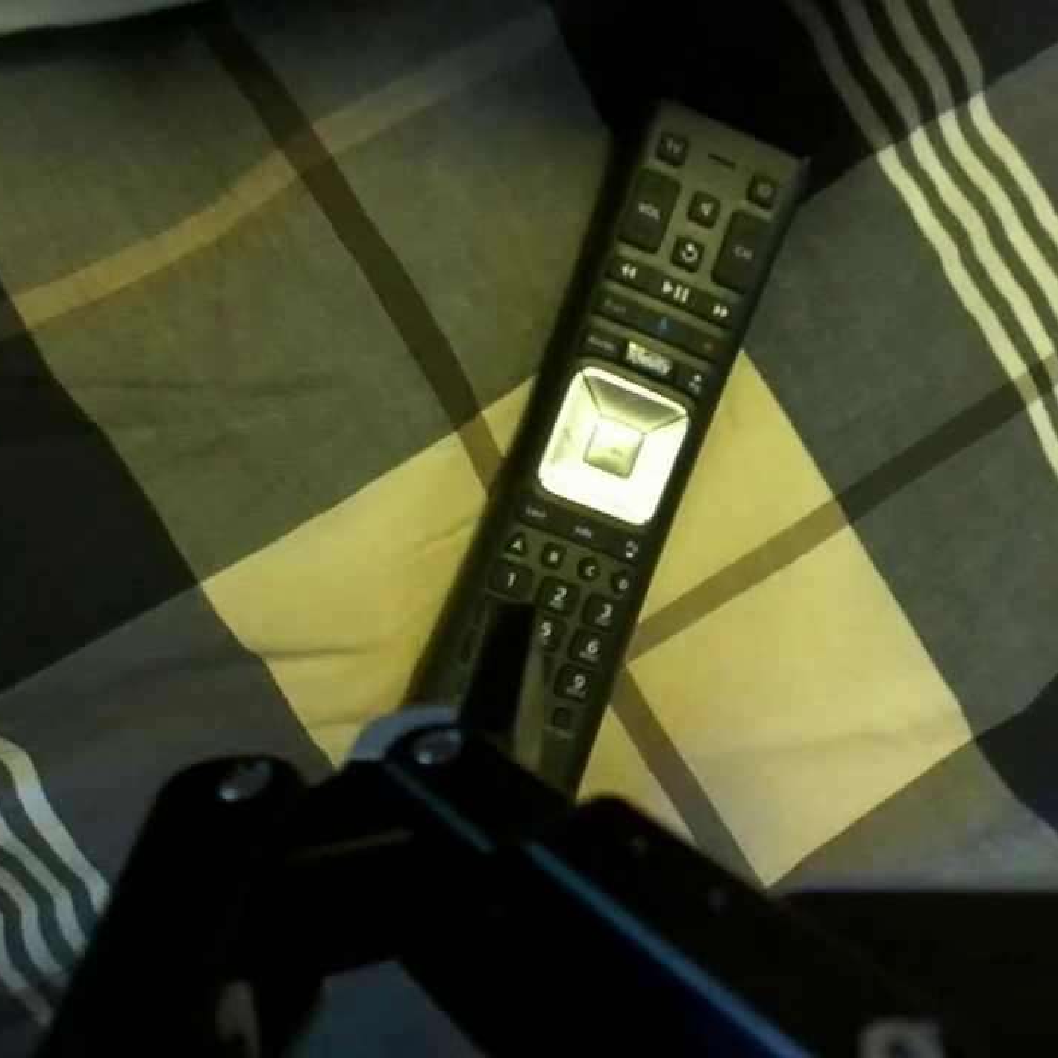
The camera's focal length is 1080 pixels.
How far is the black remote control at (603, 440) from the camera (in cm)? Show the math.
Physical size ≈ 4.5 cm
Endpoints: (525, 411), (688, 472)
Size in pixels = √((688 − 525)² + (472 − 411)²) = 174 px
Depth = focal length × physical size ÷ size in pixels = 1080 × 4.5 ÷ 174 = 27.9 cm
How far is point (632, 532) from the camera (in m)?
0.278
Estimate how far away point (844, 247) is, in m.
0.299
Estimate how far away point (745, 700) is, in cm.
29.6
